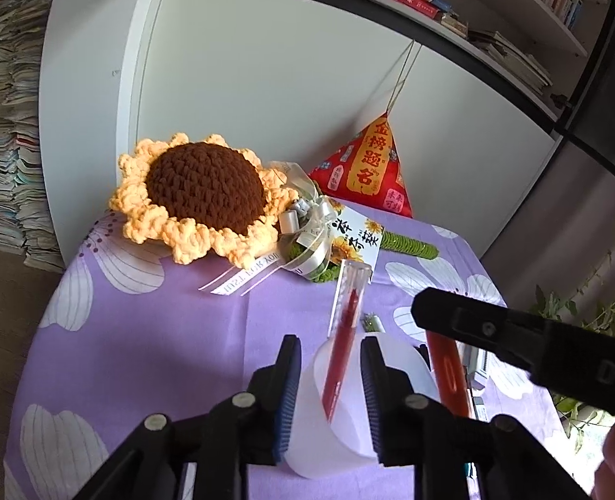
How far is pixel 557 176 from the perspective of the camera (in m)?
0.660

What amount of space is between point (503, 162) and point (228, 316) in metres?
0.789

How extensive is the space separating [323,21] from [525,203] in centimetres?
82.2

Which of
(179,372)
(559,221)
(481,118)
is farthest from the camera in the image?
(559,221)

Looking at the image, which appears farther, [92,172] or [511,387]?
[92,172]

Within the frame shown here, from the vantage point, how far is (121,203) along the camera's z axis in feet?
0.780

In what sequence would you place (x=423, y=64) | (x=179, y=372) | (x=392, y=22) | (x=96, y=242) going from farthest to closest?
1. (x=423, y=64)
2. (x=392, y=22)
3. (x=96, y=242)
4. (x=179, y=372)

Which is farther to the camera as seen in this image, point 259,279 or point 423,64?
point 423,64

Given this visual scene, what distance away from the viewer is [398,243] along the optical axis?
391 millimetres

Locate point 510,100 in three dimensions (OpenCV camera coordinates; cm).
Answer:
(50.5, -39.9, 55.4)

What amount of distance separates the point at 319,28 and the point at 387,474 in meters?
0.652

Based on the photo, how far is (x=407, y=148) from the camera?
629 millimetres

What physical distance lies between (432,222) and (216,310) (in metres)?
0.698

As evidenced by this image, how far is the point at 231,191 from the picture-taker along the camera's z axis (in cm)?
27.5

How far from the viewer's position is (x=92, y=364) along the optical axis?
0.555 feet

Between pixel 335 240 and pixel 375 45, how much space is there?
1.409ft

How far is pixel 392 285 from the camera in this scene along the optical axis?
1.138ft

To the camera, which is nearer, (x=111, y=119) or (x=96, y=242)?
(x=96, y=242)

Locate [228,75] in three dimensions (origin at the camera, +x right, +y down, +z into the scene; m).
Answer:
(-0.161, -0.342, 0.491)

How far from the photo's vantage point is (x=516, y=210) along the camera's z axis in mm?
773

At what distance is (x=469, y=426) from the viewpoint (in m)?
0.062

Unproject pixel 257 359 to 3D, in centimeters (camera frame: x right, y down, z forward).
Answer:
(-4.2, 8.8, 22.5)

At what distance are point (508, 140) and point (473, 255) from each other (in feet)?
1.292
